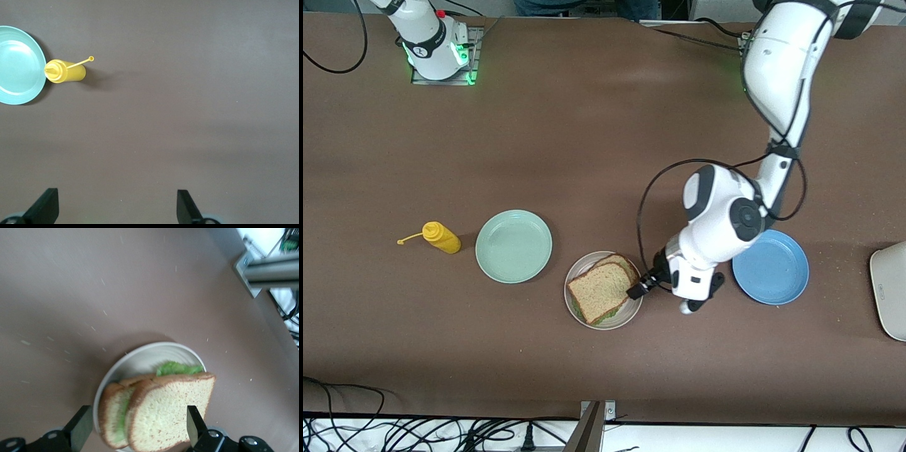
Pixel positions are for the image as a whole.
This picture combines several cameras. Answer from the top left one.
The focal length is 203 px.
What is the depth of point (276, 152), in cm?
58.2
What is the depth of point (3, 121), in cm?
58.7
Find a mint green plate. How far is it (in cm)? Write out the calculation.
Pixel: (8, 64)
Opposite edges: (8, 26), (8, 104)
Size in the image = 104 - 26 = 78 px
Real size: about 19.8 cm
Distance = focal length * real size / size in the image = 203 * 19.8 / 78 = 51.5 cm
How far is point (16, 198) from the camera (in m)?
0.648
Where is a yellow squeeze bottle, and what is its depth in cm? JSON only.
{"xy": [66, 71], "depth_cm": 42.0}
